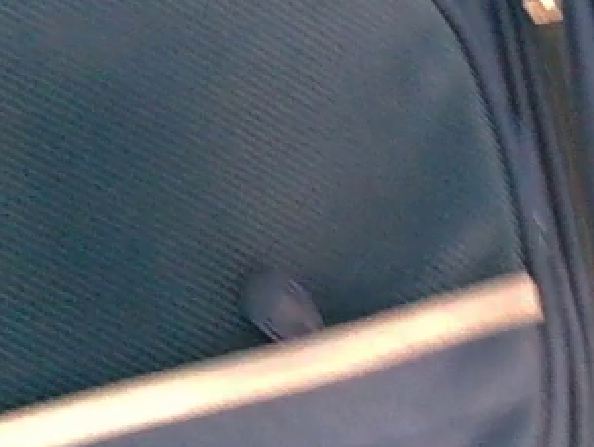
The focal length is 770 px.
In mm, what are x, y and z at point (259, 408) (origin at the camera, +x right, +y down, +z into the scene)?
(-8, 40, 165)

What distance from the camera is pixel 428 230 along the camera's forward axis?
0.179m

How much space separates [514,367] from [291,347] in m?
0.053

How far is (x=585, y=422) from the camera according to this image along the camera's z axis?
7.19 inches

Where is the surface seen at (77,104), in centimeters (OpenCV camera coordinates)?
(-4.7, -2.5, 16.8)

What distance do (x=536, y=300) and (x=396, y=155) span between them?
0.158ft

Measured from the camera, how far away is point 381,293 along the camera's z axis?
0.174m

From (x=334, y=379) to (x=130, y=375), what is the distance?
0.145ft

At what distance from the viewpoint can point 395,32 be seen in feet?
0.620

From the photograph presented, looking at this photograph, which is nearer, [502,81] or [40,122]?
[40,122]

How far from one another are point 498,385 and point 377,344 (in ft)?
0.100

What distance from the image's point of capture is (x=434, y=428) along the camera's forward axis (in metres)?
0.170

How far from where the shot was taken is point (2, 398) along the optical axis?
16.0cm

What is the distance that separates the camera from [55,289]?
6.51 inches

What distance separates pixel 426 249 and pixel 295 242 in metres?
0.031

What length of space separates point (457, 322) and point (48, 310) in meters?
0.090

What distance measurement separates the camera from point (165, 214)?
0.558 feet

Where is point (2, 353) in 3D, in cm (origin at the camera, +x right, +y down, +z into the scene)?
(-6.1, 2.7, 16.2)

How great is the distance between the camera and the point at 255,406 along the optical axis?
16.5 cm
